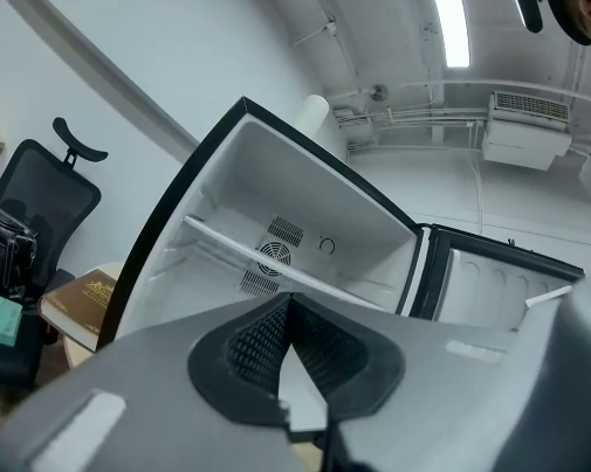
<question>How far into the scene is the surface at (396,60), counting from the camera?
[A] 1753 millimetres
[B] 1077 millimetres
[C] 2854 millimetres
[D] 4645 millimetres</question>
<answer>[B] 1077 millimetres</answer>
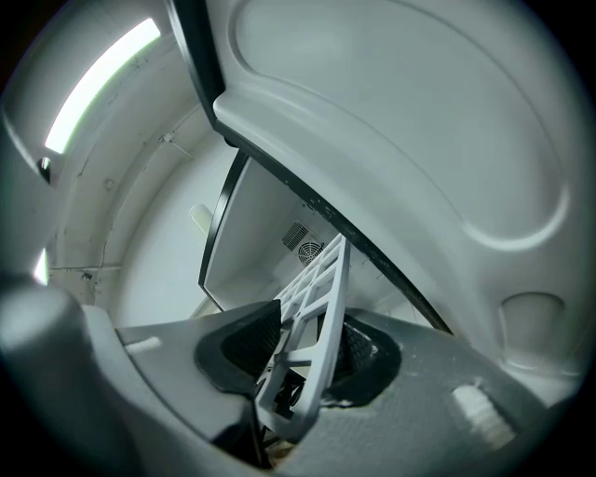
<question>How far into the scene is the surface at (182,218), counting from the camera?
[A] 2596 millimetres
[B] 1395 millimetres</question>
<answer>[B] 1395 millimetres</answer>
